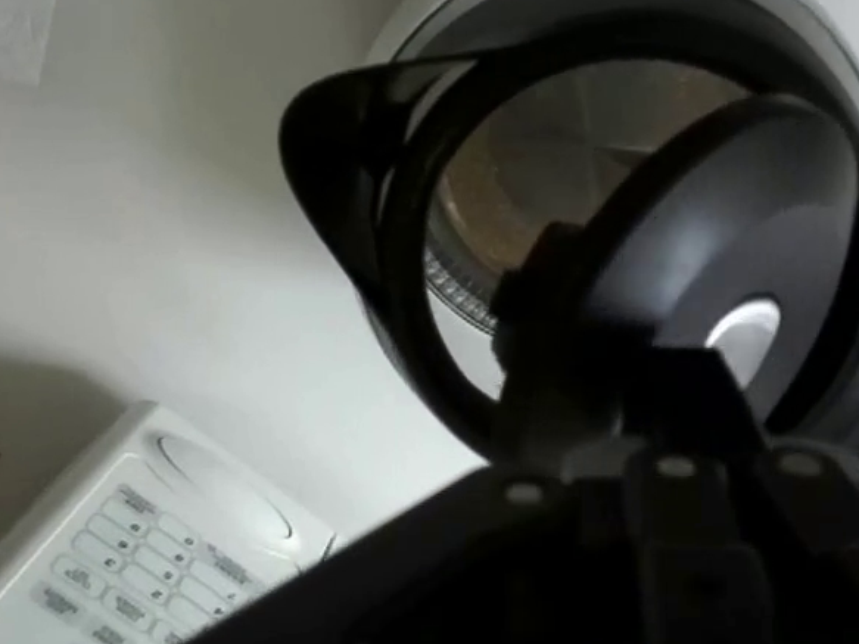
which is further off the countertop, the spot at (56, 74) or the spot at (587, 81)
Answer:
the spot at (587, 81)
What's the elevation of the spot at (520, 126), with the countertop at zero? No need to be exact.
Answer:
21 cm
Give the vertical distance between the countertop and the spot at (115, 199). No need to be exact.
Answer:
0 cm
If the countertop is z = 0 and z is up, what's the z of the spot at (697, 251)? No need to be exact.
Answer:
26 cm
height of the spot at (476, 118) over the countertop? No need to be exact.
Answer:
21 cm
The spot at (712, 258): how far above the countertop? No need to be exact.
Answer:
26 cm
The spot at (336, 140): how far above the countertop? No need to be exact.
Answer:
21 cm
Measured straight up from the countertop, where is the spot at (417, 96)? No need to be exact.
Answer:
21 cm
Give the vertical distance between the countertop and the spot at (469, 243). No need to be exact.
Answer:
21 cm
